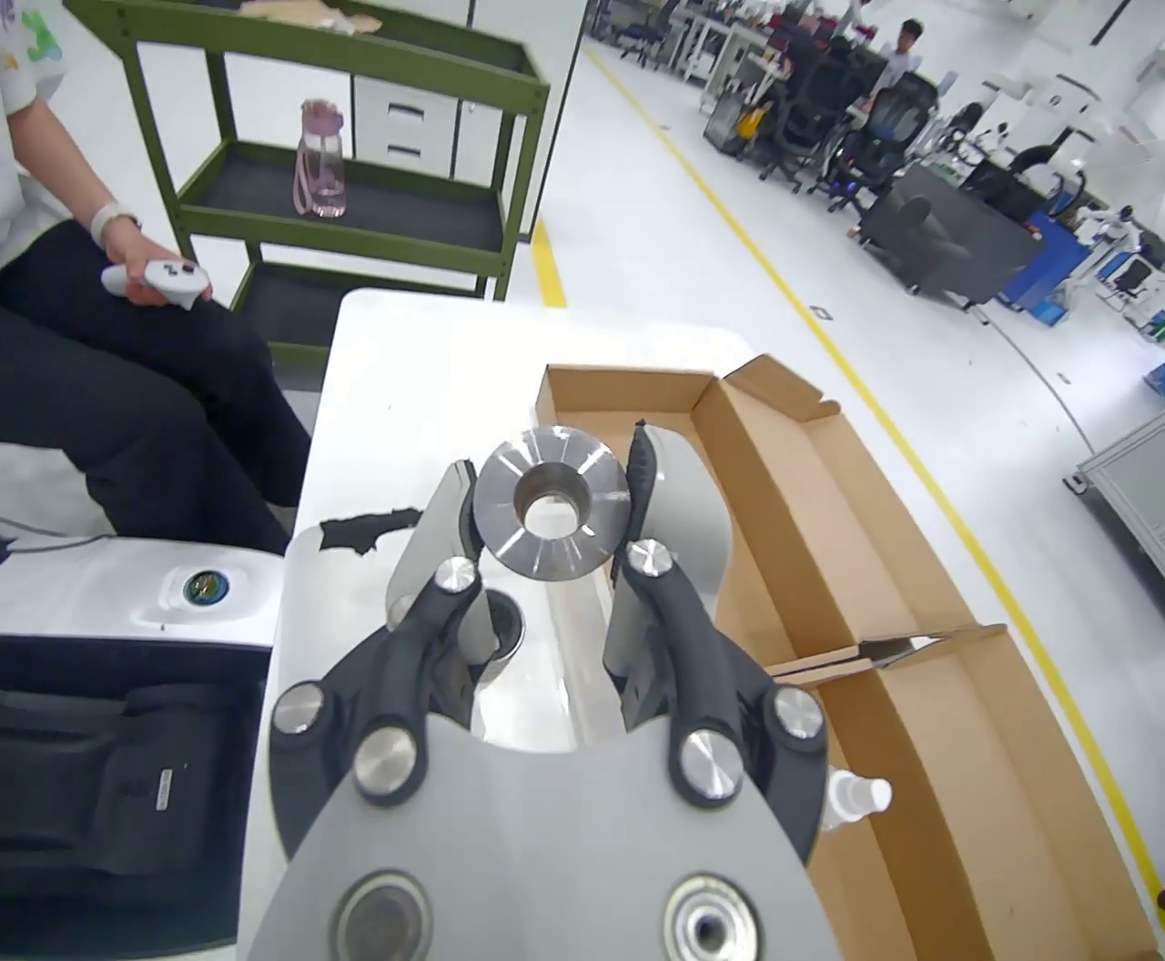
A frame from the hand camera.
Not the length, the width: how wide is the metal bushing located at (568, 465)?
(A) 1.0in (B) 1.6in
(B) 1.6in
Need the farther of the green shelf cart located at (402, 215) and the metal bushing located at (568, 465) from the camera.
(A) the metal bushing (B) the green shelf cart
(B) the green shelf cart
